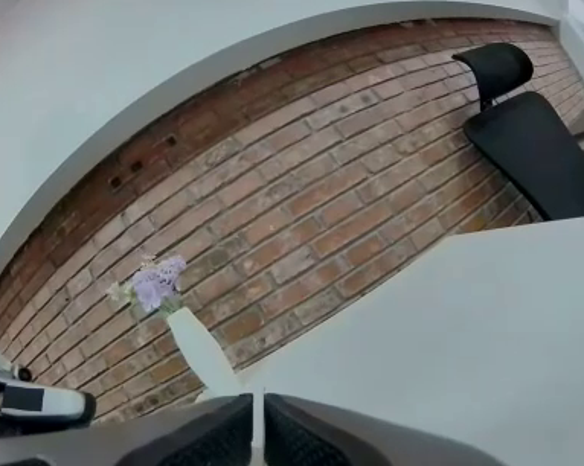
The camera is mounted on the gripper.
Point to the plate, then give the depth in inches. No plate visible.
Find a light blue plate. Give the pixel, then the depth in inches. No light blue plate in this image.
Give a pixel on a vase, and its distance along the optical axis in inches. <208, 352>, 15.6 inches
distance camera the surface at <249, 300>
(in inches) 21.4
